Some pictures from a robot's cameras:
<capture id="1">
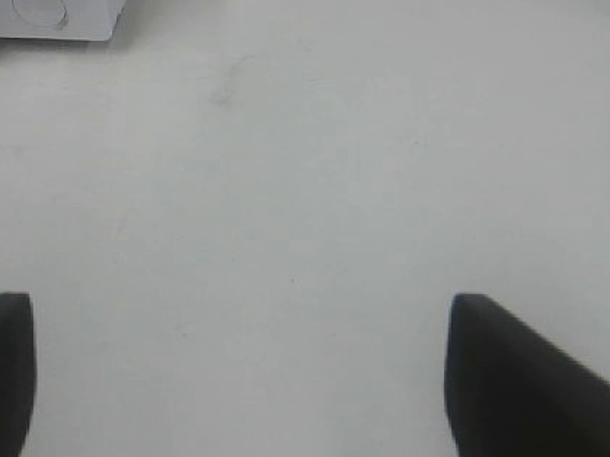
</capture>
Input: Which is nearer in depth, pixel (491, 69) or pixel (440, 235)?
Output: Pixel (440, 235).
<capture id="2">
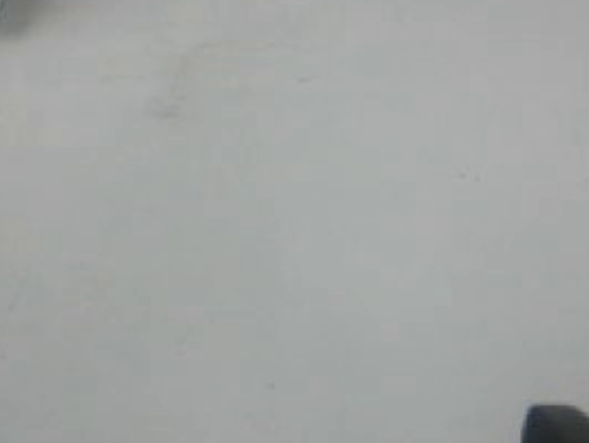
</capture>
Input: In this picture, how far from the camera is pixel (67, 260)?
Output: Approx. 44.0 cm.
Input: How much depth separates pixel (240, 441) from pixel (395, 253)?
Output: Approx. 6.1 cm.
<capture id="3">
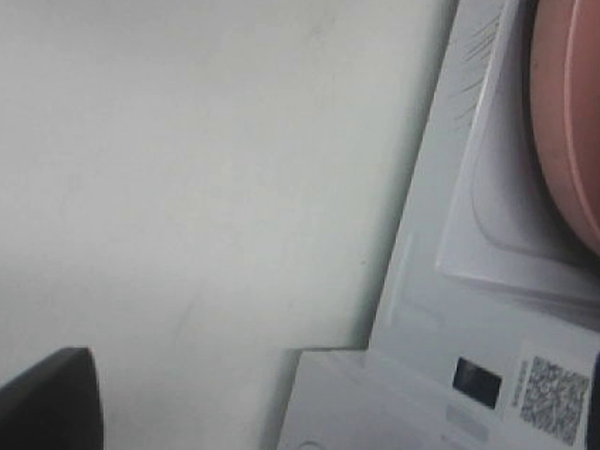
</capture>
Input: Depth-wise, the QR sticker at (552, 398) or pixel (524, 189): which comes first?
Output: The QR sticker at (552, 398).
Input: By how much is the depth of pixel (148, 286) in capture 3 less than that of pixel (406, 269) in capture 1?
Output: 14.5 cm.
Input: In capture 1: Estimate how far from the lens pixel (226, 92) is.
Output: Approx. 49.9 cm.
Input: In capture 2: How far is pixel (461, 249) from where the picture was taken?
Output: Approx. 45.7 cm.
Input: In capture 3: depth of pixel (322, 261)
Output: Approx. 31.5 cm.
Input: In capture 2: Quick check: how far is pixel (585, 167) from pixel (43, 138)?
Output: Approx. 23.8 cm.
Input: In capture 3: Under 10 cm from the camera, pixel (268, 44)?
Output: No.
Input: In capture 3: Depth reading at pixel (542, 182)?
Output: Approx. 30.8 cm.
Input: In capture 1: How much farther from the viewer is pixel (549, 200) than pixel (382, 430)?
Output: Approx. 9.4 cm.
